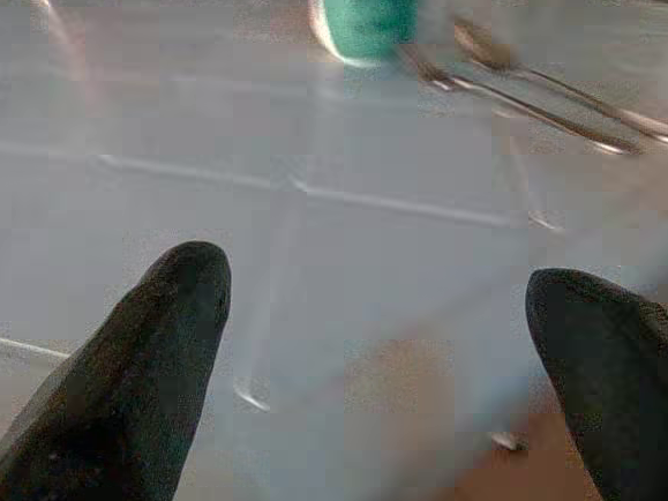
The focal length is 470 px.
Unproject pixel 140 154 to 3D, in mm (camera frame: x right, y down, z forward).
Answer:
(-106, -53, 259)

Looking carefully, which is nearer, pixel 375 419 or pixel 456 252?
pixel 375 419

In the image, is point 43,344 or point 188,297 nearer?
point 188,297

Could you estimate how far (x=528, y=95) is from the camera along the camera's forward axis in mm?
296

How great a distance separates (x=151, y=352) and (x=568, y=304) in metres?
0.073

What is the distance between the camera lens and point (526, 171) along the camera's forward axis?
0.757ft

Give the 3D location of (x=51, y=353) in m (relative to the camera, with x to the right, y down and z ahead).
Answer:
(-0.094, 0.034, 0.159)

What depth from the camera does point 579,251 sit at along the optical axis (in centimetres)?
18.7

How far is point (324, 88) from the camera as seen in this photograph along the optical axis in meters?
0.315

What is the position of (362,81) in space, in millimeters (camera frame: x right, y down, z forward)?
(20, -116, 323)

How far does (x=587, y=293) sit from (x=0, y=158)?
0.981 feet

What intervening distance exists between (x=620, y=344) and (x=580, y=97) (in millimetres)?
269

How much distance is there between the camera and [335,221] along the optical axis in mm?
207

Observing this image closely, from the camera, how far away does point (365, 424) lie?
13.5 cm

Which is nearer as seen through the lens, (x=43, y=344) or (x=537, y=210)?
(x=43, y=344)

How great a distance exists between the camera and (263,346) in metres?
0.156

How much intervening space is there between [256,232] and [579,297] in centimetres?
14.2

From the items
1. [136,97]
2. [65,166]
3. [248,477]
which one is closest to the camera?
[248,477]

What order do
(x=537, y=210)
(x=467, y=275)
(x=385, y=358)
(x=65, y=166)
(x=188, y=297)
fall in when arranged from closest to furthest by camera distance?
(x=188, y=297) < (x=385, y=358) < (x=467, y=275) < (x=537, y=210) < (x=65, y=166)

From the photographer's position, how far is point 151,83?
337 mm

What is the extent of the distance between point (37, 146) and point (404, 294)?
23.5cm

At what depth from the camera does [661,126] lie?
262 millimetres

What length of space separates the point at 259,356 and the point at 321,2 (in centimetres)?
27.0
